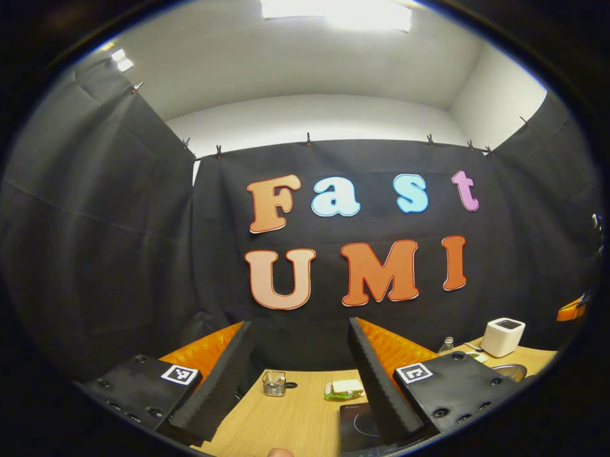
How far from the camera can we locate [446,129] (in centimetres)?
184.6

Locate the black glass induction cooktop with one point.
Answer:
[359,425]

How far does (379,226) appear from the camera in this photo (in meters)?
0.869

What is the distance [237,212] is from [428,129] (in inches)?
93.71

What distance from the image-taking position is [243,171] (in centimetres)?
99.5

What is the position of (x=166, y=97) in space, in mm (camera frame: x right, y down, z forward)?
(-1678, -1854, 1533)

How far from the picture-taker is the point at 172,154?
0.724m

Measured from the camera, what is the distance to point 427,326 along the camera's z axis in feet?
2.485

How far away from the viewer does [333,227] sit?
88.2cm

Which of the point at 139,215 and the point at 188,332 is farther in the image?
the point at 188,332

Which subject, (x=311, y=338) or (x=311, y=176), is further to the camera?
(x=311, y=176)

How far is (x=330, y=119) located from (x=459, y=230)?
170.3 centimetres

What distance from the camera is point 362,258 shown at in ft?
2.764

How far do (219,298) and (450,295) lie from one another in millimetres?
1135

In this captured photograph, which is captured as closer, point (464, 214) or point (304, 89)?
point (464, 214)

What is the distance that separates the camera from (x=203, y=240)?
87.6 cm

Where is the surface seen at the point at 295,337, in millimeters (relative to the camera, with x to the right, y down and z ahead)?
(-39, 556, 787)

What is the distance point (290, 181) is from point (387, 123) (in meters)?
1.672
